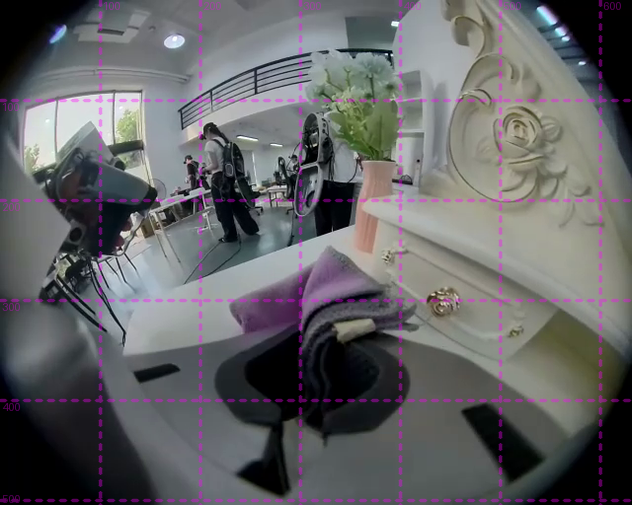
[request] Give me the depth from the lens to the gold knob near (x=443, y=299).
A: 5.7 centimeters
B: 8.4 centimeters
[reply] B
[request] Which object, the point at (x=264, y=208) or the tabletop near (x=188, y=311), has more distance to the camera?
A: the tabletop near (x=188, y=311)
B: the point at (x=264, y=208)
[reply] B
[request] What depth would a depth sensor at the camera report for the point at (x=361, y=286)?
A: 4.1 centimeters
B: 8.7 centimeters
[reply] B
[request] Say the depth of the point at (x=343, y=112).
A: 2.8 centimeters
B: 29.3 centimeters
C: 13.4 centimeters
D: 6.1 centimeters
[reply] C
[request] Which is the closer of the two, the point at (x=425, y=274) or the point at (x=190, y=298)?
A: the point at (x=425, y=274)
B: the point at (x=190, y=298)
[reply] A
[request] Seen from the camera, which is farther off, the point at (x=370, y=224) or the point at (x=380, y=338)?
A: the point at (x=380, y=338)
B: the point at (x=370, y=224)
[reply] B
